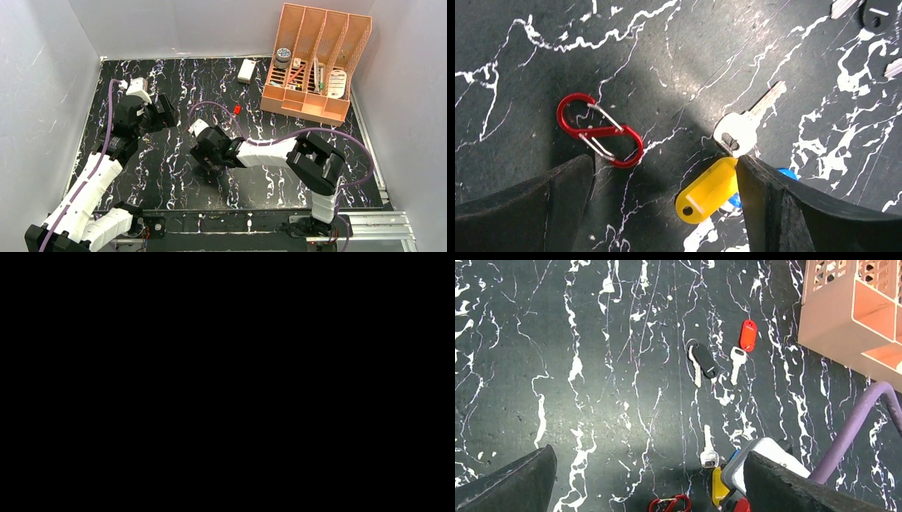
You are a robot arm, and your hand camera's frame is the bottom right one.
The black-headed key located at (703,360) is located 284 millimeters from the end effector's fingertips.
